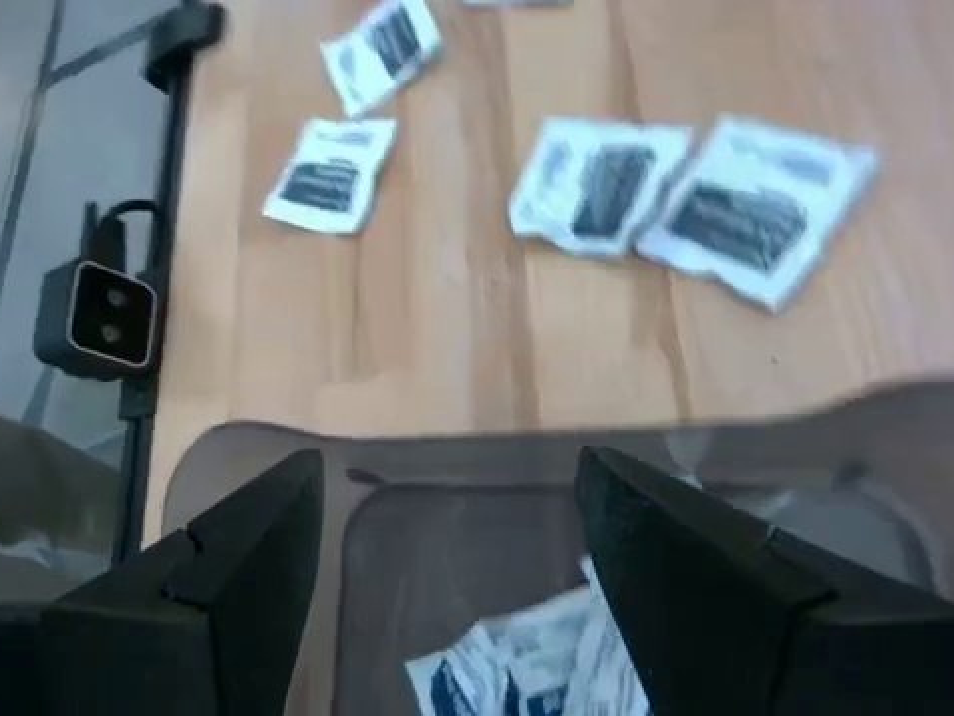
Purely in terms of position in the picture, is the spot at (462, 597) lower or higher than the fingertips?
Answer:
lower
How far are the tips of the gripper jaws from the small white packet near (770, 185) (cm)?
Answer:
16.3
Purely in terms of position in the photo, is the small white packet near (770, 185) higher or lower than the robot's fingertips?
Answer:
higher
